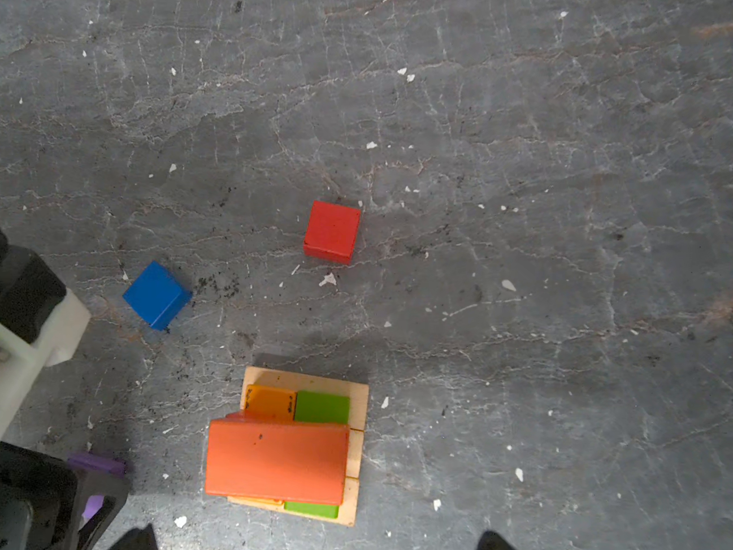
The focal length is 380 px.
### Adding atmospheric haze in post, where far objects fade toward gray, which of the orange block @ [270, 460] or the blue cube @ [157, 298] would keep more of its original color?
The orange block.

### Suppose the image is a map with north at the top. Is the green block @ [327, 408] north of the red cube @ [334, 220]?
No.

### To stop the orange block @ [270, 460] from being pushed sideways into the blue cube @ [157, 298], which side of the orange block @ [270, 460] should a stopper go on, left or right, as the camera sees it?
Left.

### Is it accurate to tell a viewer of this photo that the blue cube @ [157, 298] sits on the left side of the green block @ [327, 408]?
Yes.

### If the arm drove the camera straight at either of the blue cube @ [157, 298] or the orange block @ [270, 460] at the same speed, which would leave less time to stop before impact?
The orange block.

